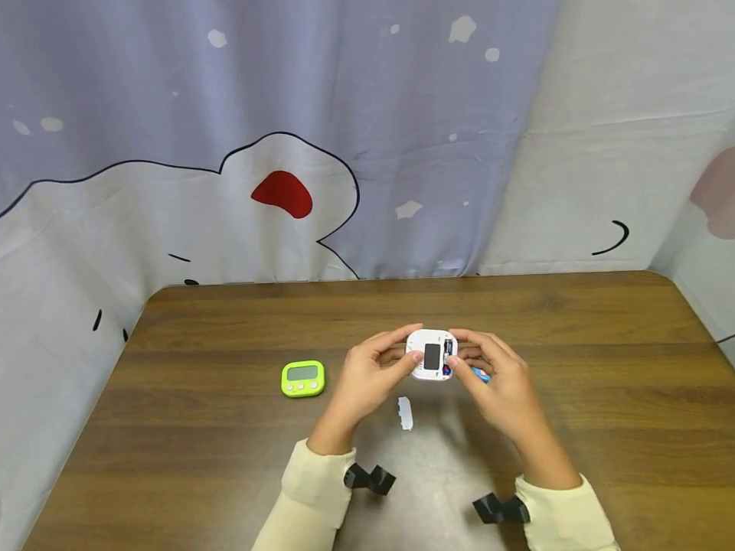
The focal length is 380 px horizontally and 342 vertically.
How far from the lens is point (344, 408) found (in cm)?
41.5

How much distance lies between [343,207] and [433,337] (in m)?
0.280

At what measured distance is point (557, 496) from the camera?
1.208 feet

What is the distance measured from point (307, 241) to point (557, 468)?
504 mm

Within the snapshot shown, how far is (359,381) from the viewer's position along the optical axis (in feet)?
1.386

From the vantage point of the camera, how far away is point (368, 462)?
1.763ft

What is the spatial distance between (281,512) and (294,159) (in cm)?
48.6

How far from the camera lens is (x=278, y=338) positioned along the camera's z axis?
0.685 metres

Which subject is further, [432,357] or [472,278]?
[472,278]

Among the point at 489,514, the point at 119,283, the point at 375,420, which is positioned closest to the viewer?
the point at 489,514

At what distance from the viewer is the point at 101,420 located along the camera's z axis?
59.0 cm

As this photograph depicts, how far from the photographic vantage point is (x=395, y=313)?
701 millimetres

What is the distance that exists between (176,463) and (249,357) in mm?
201

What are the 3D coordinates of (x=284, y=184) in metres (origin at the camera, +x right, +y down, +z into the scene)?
(-0.127, -0.153, 0.567)

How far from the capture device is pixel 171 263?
73.6cm

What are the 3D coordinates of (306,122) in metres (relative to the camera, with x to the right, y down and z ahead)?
(-0.080, -0.219, 0.484)

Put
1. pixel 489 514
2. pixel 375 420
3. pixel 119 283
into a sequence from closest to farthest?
pixel 489 514 < pixel 375 420 < pixel 119 283

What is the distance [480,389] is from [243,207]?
0.467 metres

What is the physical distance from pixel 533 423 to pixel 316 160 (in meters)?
0.450

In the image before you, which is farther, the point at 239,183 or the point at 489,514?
the point at 239,183

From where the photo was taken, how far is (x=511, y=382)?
0.407 m

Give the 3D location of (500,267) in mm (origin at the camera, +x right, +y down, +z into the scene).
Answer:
(256, -17, 737)
